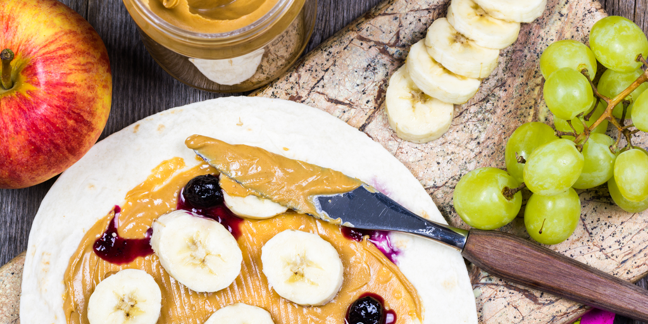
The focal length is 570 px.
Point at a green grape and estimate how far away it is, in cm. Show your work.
Pixel: (486, 198)
Endpoints: (452, 193), (521, 204)
Span in pixels = √((521 − 452)² + (204 − 193)²) = 70 px
True span ≈ 2.6 cm
Distance = focal length × true span / span in pixels = 570 × 2.6 / 70 = 21.2 cm
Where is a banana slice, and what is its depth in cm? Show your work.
Pixel: (196, 250)
Endpoints: (154, 221), (235, 277)
Span in pixels = √((235 − 154)² + (277 − 221)²) = 98 px
True span ≈ 3.7 cm
Distance = focal length × true span / span in pixels = 570 × 3.7 / 98 = 21.5 cm
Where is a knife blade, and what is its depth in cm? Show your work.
Pixel: (383, 215)
Endpoints: (315, 197), (466, 237)
Span in pixels = √((466 − 315)² + (237 − 197)²) = 156 px
True span ≈ 6.0 cm
Distance = focal length × true span / span in pixels = 570 × 6.0 / 156 = 21.9 cm
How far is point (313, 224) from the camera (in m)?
0.223
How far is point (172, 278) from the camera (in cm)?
21.8
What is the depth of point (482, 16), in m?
0.212
